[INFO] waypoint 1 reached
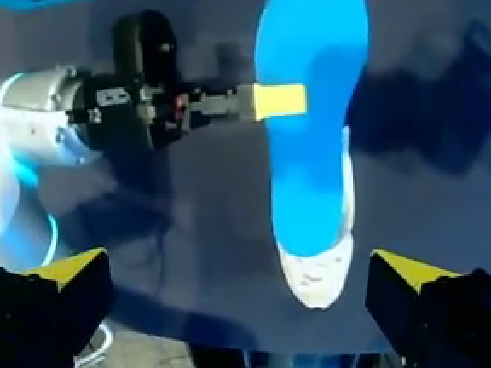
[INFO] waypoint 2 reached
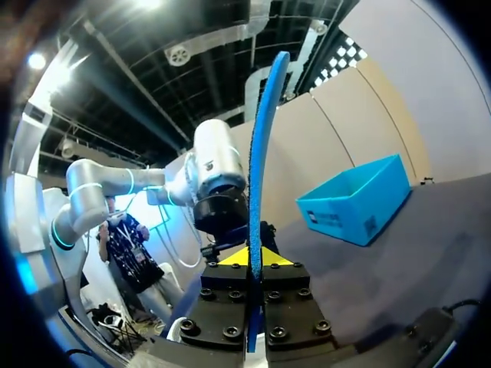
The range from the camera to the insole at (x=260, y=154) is three inches.
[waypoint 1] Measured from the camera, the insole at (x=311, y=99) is ten inches away.
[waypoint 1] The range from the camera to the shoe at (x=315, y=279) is nineteen inches.
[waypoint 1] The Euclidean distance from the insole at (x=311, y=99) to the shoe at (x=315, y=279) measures twelve inches.
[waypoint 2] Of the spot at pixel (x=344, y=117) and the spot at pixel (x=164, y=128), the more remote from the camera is the spot at pixel (x=164, y=128).
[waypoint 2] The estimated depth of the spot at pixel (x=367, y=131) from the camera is sixty-one inches.
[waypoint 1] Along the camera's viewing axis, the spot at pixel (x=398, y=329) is four inches out.
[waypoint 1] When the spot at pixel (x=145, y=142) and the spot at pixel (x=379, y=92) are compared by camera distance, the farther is the spot at pixel (x=379, y=92).
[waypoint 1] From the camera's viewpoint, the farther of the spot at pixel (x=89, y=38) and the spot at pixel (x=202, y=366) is the spot at pixel (x=202, y=366).
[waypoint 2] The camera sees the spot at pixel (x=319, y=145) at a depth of seventy-four inches.
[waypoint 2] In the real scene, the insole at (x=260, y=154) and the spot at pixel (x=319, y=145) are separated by eighty inches, point to point.
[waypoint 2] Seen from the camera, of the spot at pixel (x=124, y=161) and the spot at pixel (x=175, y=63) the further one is the spot at pixel (x=124, y=161).
